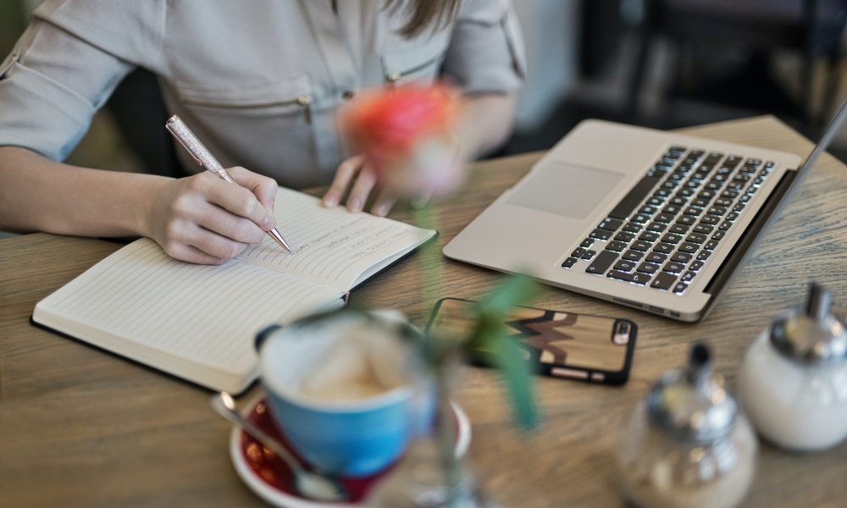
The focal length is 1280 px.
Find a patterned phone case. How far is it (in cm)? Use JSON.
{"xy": [552, 340], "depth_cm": 93.6}
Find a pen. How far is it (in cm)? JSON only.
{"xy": [208, 160], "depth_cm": 106.0}
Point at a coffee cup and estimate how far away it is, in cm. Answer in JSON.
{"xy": [346, 388], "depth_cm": 81.6}
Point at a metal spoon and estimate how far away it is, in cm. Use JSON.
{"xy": [301, 475], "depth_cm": 82.4}
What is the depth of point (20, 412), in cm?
90.9
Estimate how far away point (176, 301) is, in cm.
99.5
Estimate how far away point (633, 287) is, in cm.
99.1
